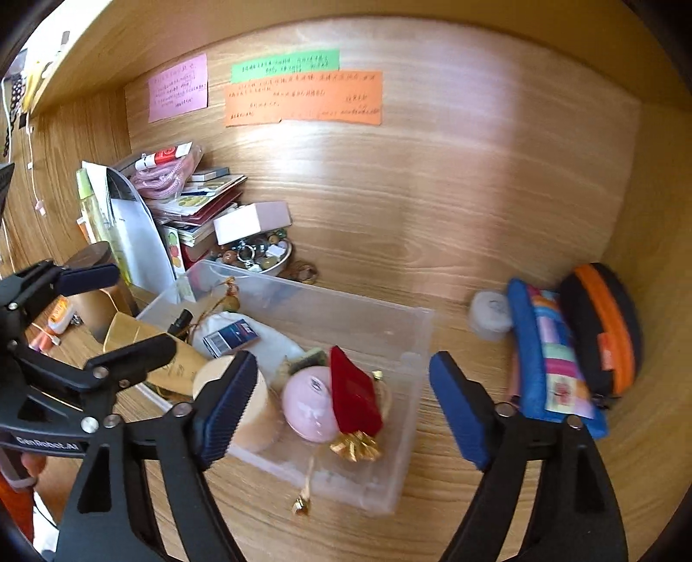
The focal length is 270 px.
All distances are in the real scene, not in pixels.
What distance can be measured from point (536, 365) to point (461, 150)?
0.228 m

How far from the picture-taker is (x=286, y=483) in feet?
0.556

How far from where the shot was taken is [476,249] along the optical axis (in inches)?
11.67

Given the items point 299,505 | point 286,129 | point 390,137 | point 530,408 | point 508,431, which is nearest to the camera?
point 508,431

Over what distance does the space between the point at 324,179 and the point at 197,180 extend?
0.169 m

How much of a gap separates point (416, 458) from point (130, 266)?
47.6 centimetres

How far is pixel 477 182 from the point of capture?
0.251 meters

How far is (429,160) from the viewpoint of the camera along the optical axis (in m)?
0.256

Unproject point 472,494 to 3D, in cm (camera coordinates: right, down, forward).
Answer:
(11.0, 17.5, 15.4)

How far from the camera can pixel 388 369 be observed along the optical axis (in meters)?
0.260

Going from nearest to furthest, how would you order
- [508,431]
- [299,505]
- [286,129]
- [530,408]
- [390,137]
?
[508,431] → [299,505] → [530,408] → [390,137] → [286,129]

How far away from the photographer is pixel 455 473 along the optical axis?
173 mm

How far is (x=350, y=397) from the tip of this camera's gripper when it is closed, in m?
0.057

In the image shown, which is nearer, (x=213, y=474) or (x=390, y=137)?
(x=213, y=474)

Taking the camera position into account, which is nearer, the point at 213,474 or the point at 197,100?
the point at 213,474

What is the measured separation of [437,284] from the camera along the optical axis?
13.42 inches

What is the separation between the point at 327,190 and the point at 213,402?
0.944 feet

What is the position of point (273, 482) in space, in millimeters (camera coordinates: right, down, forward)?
(-55, 157, 169)

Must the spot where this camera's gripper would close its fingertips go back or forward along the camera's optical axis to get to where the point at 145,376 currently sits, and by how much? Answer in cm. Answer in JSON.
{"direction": "back", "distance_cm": 3.3}

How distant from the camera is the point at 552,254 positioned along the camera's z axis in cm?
25.8

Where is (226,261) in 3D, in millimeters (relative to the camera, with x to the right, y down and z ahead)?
(-140, -31, 304)

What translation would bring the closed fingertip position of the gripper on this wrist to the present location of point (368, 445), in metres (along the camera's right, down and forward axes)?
(0.018, 0.077, 0.038)

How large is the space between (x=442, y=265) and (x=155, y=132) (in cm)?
51.1

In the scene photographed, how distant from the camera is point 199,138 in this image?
0.311 metres

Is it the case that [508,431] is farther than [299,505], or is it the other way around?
[299,505]

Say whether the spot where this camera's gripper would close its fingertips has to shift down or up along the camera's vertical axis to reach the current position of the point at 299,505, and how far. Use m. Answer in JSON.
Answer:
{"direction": "down", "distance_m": 0.077}
